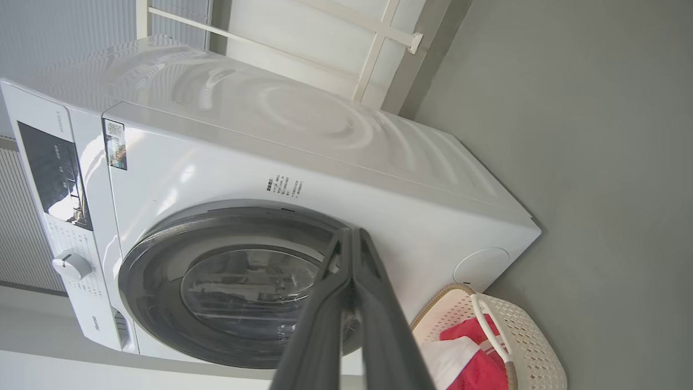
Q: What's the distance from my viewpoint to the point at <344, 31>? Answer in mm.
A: around 1167 millimetres
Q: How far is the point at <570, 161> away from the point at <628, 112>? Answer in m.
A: around 0.108 metres
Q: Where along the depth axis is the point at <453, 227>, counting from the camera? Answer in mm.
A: around 464 millimetres
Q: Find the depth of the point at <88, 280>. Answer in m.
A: around 0.456 metres
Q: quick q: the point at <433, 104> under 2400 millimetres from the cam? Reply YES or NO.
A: YES
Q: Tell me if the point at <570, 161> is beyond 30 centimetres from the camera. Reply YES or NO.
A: YES
